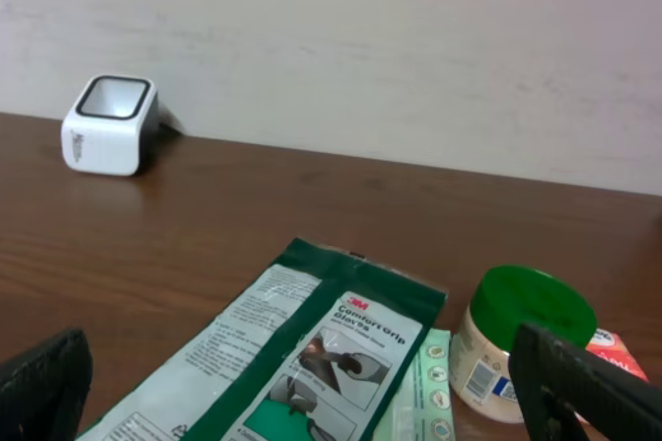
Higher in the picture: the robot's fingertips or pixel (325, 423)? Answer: The robot's fingertips
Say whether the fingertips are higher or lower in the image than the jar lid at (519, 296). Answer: Lower
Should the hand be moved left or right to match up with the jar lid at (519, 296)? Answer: Right
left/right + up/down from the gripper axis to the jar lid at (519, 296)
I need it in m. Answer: Right: 0.138 m; down: 0.081 m
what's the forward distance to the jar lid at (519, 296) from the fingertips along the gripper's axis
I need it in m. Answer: 0.137 m
